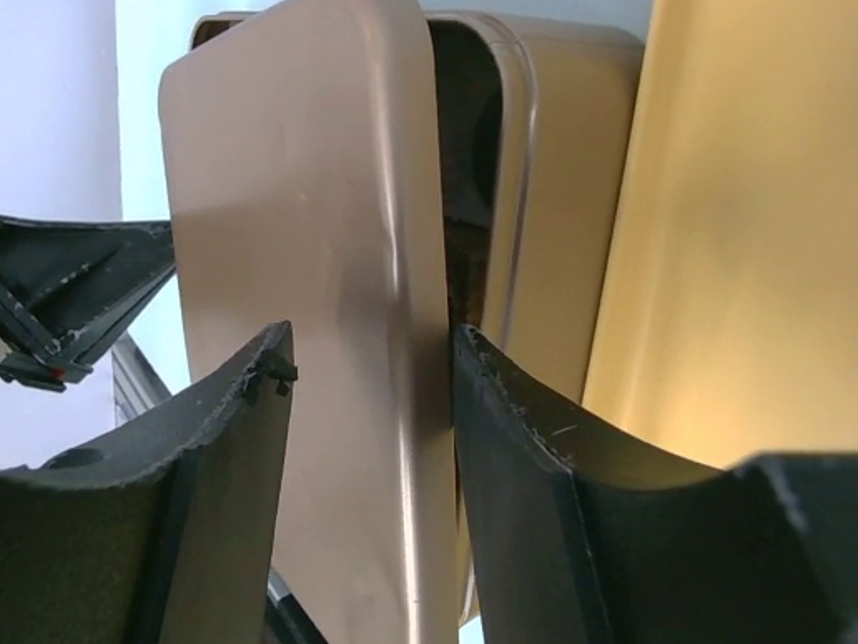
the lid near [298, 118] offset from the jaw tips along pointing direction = 4.4 centimeters
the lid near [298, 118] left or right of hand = left
